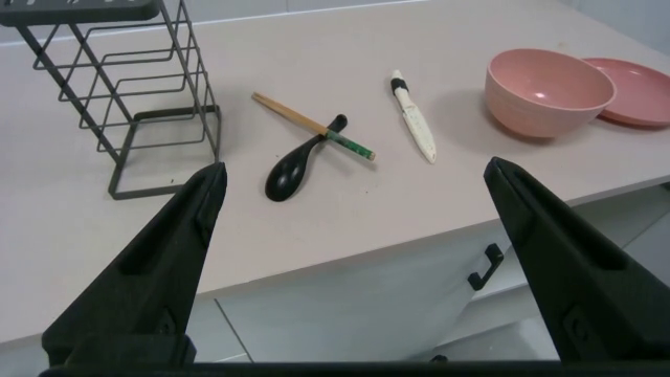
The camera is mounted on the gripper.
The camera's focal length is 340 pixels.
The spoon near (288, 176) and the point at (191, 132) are 0.171m apart.
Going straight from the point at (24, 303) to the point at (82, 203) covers 0.113m.
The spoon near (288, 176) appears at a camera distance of 0.368m.
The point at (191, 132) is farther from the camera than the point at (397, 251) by 0.108m.
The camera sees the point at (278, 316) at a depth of 0.405m.
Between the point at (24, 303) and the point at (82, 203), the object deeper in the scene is the point at (82, 203).
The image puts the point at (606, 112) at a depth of 0.467m.
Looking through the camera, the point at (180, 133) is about 0.445m away.
